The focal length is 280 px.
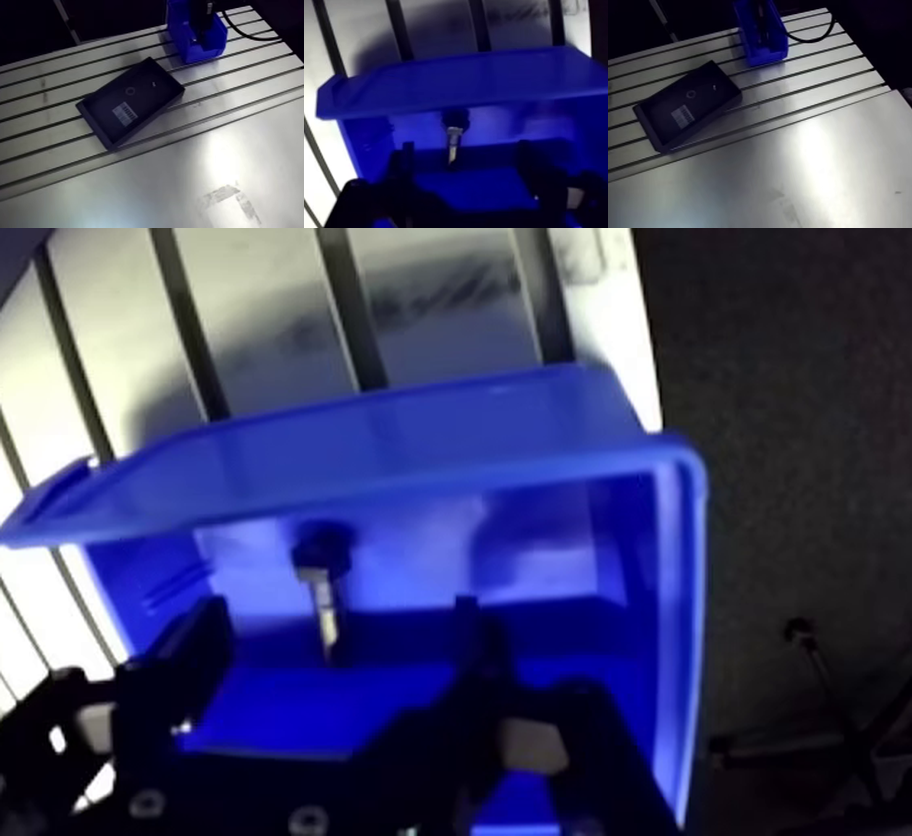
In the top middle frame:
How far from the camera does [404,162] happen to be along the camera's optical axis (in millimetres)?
141

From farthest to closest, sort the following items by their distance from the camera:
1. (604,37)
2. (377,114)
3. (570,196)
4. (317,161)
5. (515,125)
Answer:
(604,37), (317,161), (515,125), (570,196), (377,114)

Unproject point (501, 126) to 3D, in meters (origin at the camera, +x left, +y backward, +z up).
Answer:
(-0.032, -0.195, -0.009)

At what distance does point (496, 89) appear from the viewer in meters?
0.113

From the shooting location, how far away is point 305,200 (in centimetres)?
25.2

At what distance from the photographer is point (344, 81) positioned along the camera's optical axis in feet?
0.511

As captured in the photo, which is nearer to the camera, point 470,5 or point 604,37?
point 470,5

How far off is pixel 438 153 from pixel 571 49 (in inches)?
4.79

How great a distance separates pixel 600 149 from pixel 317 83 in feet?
0.647

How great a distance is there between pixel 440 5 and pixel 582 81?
0.312 ft

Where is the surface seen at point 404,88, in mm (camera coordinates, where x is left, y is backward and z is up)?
(25, -130, 12)

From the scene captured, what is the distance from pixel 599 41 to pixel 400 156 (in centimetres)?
110.5

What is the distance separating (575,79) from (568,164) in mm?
103

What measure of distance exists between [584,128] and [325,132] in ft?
0.640

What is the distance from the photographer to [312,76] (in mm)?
180

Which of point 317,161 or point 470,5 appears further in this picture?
point 317,161

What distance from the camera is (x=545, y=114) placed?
0.627 ft

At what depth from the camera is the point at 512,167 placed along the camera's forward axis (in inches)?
7.98

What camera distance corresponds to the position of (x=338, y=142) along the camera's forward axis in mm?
207

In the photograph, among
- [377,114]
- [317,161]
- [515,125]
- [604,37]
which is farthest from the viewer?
[604,37]

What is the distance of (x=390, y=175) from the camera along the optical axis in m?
0.126

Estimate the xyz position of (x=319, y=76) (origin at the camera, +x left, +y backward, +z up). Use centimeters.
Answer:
(9.8, -18.0, 2.8)

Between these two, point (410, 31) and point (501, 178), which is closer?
point (410, 31)
